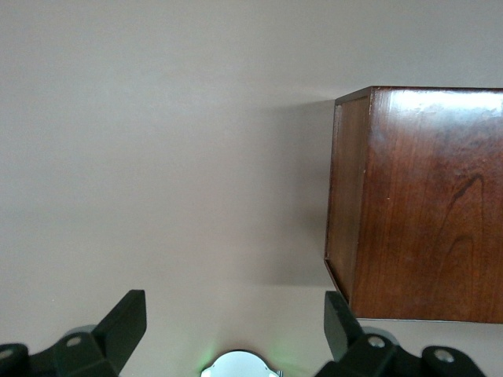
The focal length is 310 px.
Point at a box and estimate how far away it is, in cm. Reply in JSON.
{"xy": [424, 204], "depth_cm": 42.5}
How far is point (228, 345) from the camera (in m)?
0.725
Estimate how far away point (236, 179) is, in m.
0.641
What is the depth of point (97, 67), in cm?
60.2
